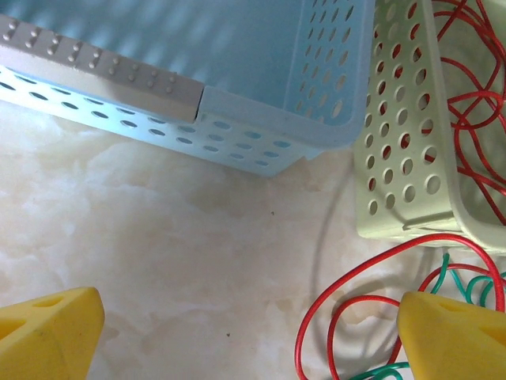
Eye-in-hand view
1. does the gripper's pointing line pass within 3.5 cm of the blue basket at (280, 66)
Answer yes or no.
No
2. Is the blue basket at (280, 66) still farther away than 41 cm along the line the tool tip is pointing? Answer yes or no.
No
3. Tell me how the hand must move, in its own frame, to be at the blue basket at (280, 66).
Right: 2.1 cm, then up: 5.5 cm, then forward: 17.0 cm
